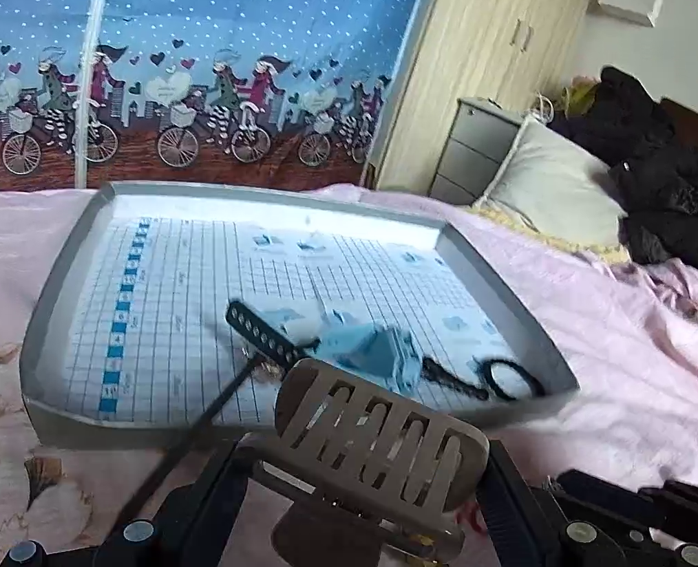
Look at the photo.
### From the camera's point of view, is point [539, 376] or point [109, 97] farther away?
Point [109, 97].

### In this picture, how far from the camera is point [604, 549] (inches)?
Approx. 2.1 inches.

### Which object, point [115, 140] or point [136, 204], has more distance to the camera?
Point [115, 140].

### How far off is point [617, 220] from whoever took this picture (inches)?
Approx. 30.3 inches.

